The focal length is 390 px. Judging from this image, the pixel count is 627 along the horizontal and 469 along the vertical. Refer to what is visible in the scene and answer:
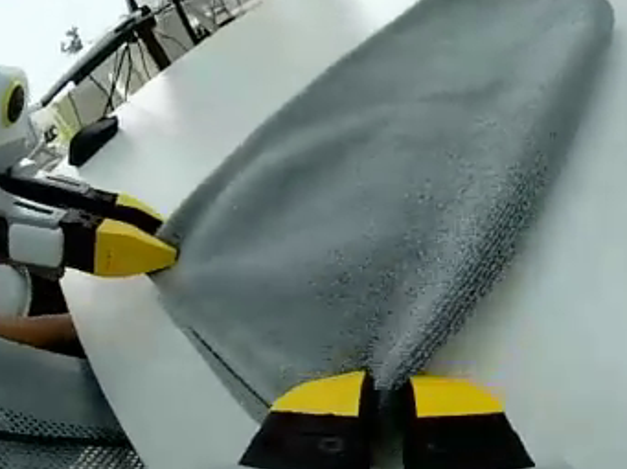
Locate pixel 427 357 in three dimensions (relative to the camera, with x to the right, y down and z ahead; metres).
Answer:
(0.037, 0.042, 0.122)

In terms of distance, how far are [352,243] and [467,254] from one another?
48mm

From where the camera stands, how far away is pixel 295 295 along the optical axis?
157mm

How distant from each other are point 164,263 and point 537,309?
7.24 inches

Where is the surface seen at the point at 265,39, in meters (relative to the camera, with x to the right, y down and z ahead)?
(-0.074, -0.265, 0.489)

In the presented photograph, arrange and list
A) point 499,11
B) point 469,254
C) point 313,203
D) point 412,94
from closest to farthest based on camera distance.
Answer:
point 469,254 < point 313,203 < point 412,94 < point 499,11

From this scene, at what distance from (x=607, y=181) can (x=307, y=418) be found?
0.527 feet

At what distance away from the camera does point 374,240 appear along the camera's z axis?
0.157 meters

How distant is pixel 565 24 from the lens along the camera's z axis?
0.627 ft

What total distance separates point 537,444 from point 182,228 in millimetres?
202

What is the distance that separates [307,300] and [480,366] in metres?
0.070

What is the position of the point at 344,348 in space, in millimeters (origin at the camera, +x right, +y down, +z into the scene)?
(10, 40, 133)

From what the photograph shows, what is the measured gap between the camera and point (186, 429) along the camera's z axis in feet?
0.513

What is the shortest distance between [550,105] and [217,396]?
20.9 centimetres

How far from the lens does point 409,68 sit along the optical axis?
22.9 centimetres

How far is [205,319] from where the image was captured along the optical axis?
0.173 m

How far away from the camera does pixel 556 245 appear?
136 millimetres

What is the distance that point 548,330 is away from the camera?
0.388ft

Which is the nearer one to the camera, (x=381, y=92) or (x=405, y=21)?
(x=381, y=92)

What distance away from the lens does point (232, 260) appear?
18.5 cm

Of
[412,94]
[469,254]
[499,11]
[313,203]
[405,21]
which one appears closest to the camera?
[469,254]

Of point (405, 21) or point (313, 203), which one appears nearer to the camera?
point (313, 203)
